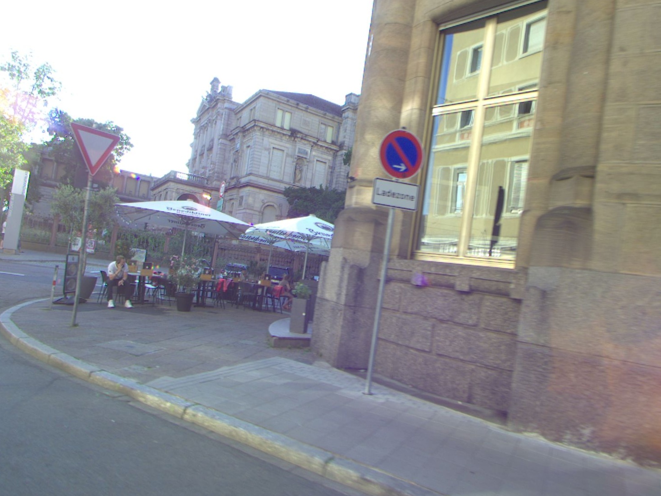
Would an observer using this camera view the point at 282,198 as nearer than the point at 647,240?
No

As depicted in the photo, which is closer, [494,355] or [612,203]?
[612,203]

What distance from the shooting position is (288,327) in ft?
29.0

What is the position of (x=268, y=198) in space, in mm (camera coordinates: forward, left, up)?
(41815, 5756, 4395)

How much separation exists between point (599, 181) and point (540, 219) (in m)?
0.89

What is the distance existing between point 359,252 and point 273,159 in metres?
36.6

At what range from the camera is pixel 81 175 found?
63774mm

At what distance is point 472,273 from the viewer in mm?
5746

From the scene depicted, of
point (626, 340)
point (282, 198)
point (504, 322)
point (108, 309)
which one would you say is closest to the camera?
point (626, 340)

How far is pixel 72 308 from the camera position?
9.83m

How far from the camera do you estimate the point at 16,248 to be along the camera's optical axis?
23477mm

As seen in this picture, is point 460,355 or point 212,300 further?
point 212,300

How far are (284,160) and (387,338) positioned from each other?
3746 cm

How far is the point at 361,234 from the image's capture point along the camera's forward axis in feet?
22.7

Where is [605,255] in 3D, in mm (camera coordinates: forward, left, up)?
(4619, -2855, -77)

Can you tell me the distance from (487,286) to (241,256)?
36296 mm

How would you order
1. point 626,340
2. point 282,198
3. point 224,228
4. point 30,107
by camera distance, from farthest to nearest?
point 30,107
point 282,198
point 224,228
point 626,340

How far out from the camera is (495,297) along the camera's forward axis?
5.61 m

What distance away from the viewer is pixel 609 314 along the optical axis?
453 cm

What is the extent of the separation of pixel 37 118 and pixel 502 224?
158 feet

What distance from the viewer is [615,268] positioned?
4563 mm

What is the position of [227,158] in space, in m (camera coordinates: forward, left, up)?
(47.46, 10.82, 9.02)

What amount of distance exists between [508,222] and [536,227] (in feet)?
29.0
